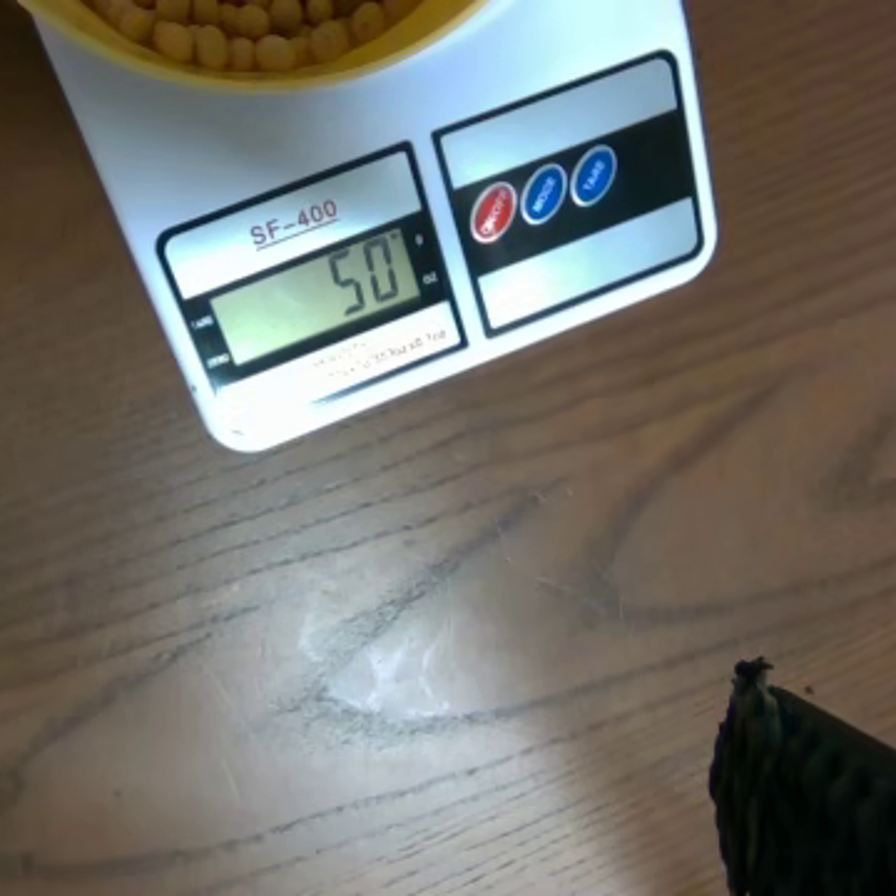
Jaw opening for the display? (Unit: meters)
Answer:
Best guess: 0.018 m.
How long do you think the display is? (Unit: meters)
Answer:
Probably 0.051 m.
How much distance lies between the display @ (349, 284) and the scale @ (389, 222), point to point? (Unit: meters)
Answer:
About 0.018 m.
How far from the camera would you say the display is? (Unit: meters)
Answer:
I'd say 0.207 m.
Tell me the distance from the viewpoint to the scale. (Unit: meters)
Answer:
Somewhere near 0.204 m.
